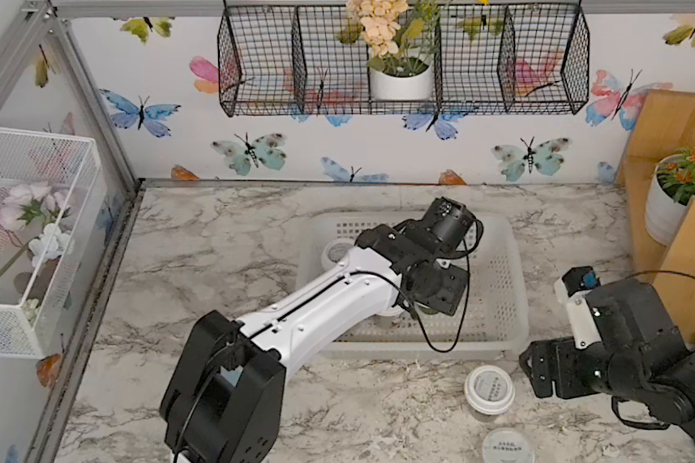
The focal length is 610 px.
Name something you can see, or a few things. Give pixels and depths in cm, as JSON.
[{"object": "yogurt cup without cap", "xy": [508, 454], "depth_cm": 83.5}, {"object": "white pot beige flowers", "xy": [400, 67], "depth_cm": 94.0}, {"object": "white pot green plant", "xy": [693, 171], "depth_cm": 91.5}]
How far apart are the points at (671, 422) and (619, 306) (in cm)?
11.5
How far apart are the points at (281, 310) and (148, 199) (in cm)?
77.6
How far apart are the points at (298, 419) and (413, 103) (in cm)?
50.8
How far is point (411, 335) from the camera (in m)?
1.02
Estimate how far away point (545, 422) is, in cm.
92.2
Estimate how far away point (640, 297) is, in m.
0.59
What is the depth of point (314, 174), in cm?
125.4
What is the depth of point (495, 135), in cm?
117.3
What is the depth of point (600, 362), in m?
0.67
